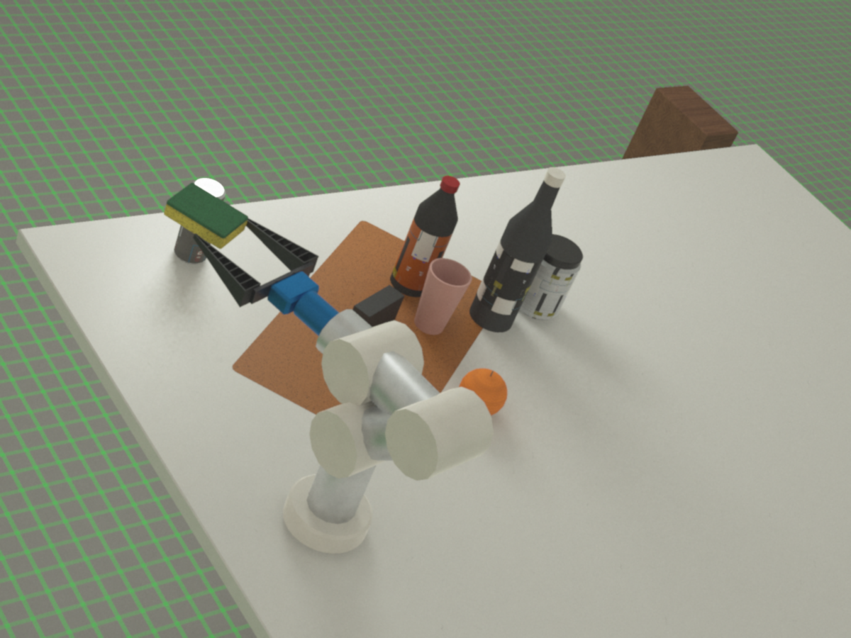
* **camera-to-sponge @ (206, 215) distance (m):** 2.03
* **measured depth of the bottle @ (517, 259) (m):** 2.39
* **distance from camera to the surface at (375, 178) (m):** 4.13
